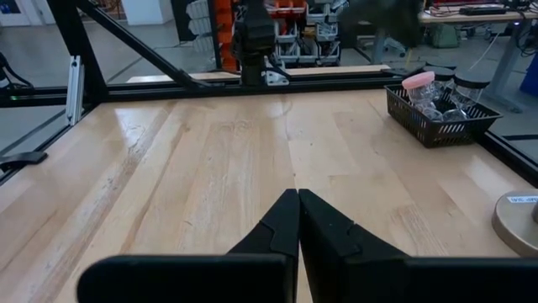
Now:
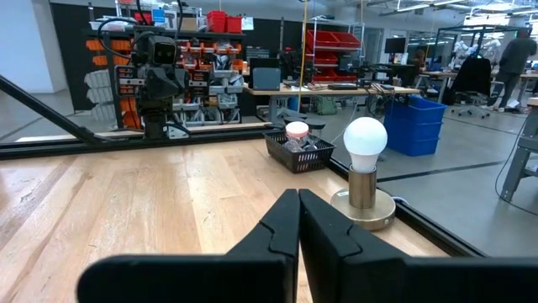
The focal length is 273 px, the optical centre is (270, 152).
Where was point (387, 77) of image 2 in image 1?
out of view
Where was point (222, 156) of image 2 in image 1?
[328, 113]
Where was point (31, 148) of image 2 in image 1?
[138, 91]
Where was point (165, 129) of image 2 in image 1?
[263, 73]
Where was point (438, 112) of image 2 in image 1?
out of view
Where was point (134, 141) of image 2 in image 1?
[230, 87]
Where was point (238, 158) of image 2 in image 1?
[348, 117]
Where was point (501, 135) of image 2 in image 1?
out of view
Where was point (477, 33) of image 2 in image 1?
out of view
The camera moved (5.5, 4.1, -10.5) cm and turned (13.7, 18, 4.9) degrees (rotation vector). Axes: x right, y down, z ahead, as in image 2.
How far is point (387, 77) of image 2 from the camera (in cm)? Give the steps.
In image 1: out of view, so can't triangulate
Depth ~ 326.3 cm
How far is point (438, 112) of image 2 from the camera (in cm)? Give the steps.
In image 1: out of view, so can't triangulate
Depth ~ 300.6 cm
